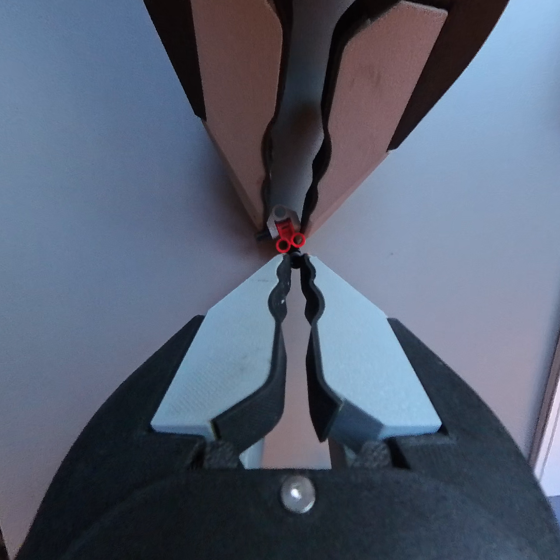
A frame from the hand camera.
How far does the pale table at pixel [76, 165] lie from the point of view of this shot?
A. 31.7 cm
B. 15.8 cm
B. 15.8 cm
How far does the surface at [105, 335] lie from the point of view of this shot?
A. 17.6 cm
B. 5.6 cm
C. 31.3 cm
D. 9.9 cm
A. 17.6 cm
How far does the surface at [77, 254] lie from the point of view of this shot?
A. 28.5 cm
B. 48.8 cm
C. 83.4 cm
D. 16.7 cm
D. 16.7 cm
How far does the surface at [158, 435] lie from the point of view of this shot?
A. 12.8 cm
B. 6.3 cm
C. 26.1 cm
B. 6.3 cm
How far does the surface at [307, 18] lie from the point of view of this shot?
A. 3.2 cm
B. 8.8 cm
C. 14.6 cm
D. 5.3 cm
C. 14.6 cm
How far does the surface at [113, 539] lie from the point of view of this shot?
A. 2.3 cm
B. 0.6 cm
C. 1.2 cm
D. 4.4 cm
D. 4.4 cm
